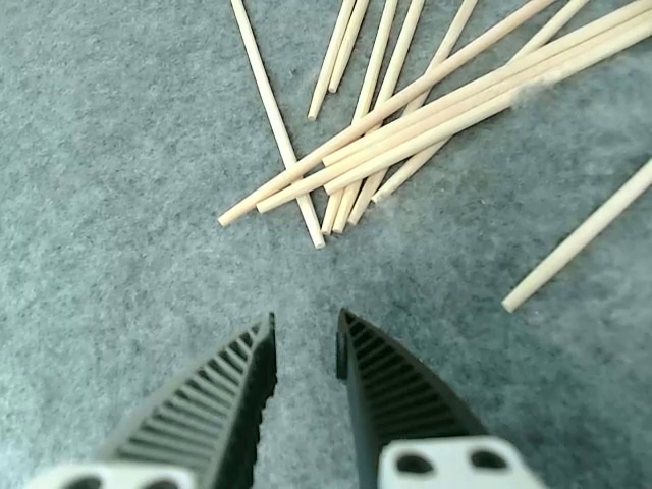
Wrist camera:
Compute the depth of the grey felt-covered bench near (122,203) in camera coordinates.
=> I'd say 189 mm.
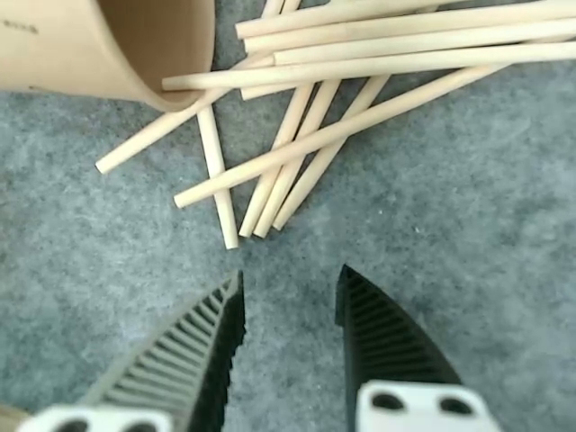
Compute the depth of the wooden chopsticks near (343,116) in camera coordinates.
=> I'd say 117 mm.
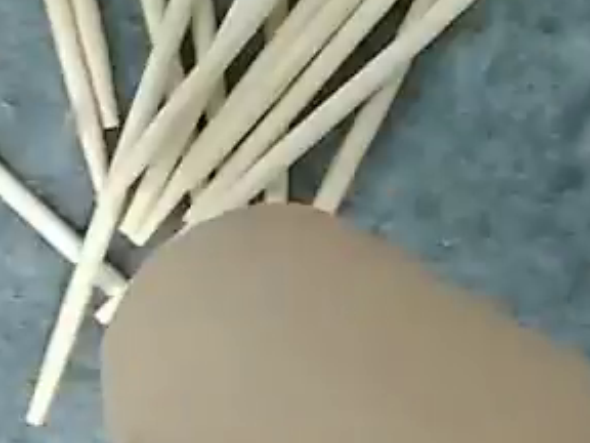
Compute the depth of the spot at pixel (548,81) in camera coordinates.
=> I'd say 203 mm.
